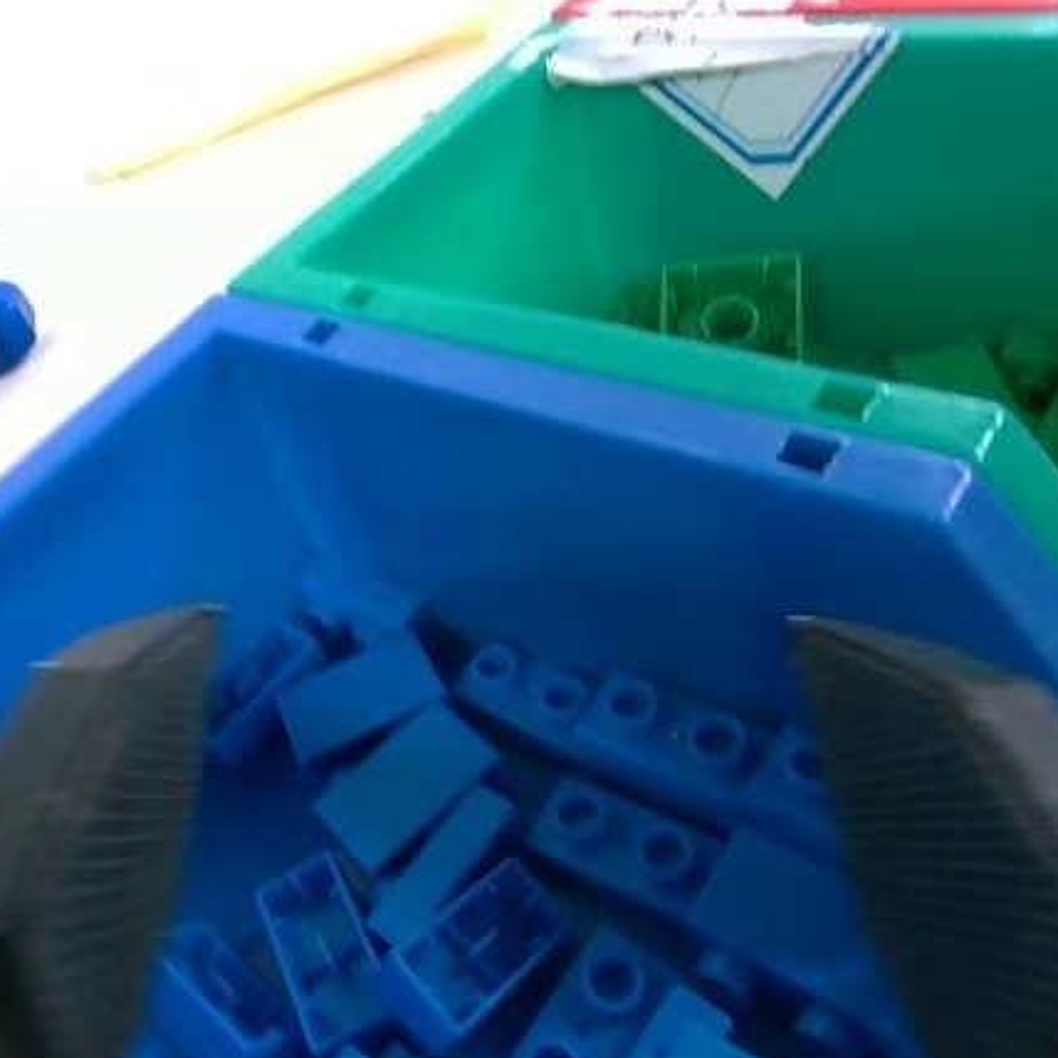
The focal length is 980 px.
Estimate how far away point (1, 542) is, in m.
0.180
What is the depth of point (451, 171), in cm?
24.0
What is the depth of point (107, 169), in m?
0.523
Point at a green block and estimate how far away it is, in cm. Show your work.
Position in the image: (727, 302)
Endpoints: (663, 306), (799, 306)
Apparent size = 799 - 663 = 136 px
Physical size ~ 3.5 cm
Distance = focal length * physical size / apparent size = 980 * 3.5 / 136 = 25.2 cm
